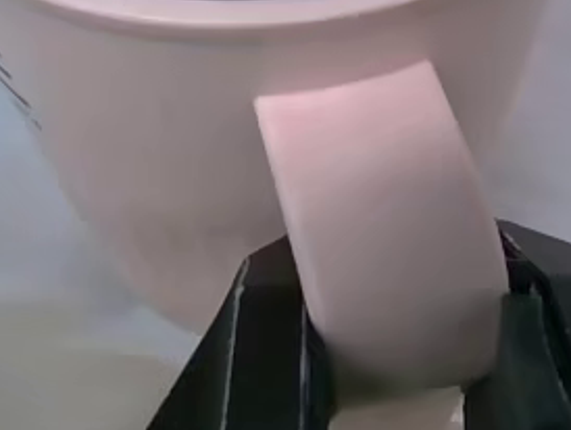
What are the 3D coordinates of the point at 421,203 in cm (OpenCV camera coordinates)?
(1.2, -0.1, 6.9)

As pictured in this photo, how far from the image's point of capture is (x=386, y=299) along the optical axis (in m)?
0.068

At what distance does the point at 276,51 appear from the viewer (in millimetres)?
67

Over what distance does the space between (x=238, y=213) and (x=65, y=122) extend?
0.021 meters

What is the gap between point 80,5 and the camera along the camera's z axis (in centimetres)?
6.6

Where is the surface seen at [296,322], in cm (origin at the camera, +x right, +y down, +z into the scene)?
(0.1, 0.9, 6.7)

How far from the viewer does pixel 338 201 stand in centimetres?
6.8

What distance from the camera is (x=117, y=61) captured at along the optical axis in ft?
0.234

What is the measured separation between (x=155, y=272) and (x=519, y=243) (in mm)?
55

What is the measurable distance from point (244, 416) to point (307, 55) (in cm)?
2.9

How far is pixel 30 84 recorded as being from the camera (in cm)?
8.4

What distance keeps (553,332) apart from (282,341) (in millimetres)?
22

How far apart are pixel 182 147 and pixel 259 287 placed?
0.018 m

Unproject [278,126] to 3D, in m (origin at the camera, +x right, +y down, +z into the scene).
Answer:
(-0.001, -0.008, 0.071)

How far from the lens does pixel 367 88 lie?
0.236 ft

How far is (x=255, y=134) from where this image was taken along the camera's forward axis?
7.7cm

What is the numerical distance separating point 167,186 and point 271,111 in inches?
0.84

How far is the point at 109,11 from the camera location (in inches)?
2.57
